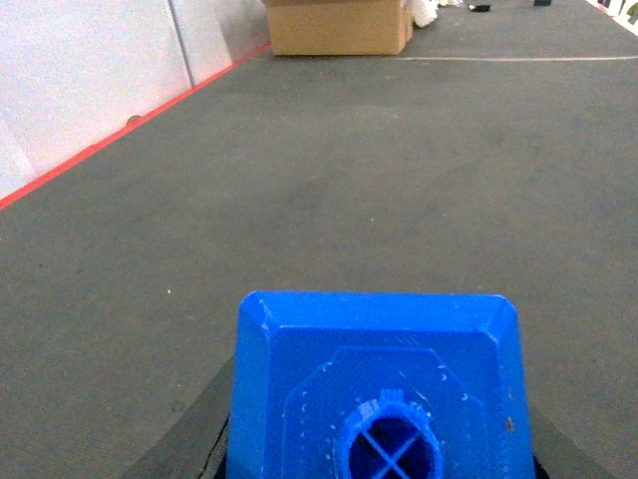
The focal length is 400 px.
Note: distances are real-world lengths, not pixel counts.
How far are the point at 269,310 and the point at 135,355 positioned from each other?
41.0 cm

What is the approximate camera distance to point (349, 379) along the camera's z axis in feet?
0.206

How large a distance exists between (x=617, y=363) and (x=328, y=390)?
1.339ft

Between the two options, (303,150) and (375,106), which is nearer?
(303,150)

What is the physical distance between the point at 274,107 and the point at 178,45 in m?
0.405

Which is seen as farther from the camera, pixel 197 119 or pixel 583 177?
pixel 197 119

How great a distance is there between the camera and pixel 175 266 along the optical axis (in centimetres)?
52.7

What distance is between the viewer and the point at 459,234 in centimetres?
53.7

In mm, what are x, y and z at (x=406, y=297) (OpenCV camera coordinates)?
(14, 9, 71)

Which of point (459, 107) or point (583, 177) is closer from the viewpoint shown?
point (583, 177)

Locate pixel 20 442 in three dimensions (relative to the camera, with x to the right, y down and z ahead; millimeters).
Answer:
(-269, 170, 352)

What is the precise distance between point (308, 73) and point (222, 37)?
1.207 ft

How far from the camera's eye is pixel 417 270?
0.484m

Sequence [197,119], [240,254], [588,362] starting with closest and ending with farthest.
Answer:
[588,362], [240,254], [197,119]

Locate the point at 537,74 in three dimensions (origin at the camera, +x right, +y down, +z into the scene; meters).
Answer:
(0.555, -0.464, 1.048)

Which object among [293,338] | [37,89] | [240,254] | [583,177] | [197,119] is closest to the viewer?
[293,338]

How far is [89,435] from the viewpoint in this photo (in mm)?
351

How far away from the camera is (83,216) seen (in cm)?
65.7

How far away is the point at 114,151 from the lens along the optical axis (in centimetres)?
86.2

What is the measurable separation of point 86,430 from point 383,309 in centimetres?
39.5

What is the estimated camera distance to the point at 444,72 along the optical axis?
1.119 m

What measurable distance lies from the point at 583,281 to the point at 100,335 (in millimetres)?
544

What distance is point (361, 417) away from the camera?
6.1 cm
